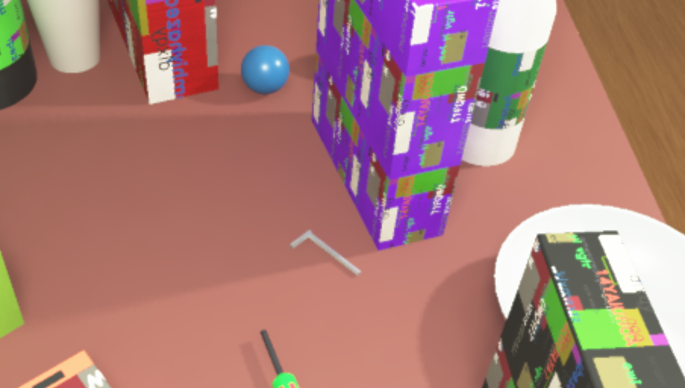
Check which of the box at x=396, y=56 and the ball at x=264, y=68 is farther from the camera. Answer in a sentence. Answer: Of the box at x=396, y=56 and the ball at x=264, y=68, the one farther from the camera is the ball.
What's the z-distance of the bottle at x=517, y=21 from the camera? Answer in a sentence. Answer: The distance from the camera to the bottle at x=517, y=21 is 23.7 inches.
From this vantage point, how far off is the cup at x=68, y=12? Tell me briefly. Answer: The scene depth at the cup at x=68, y=12 is 27.3 inches.
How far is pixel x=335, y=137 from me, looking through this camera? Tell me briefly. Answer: The distance from the camera to pixel x=335, y=137 is 26.3 inches.
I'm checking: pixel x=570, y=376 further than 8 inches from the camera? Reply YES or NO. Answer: YES
